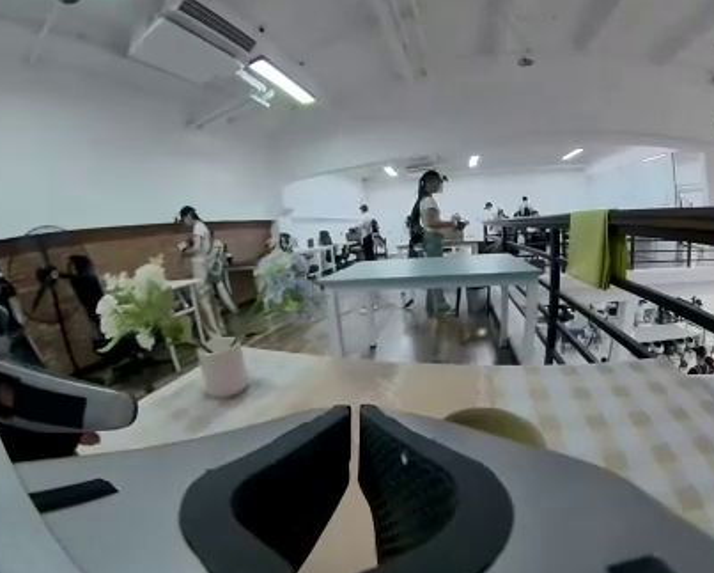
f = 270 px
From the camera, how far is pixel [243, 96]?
approximately 104.6 in
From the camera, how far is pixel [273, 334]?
approximately 113.3 in
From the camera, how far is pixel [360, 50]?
approximately 108.2 in
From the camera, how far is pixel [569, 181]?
approximately 146.4 in
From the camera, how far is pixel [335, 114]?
approximately 151.6 in
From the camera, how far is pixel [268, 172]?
approximately 170.4 in
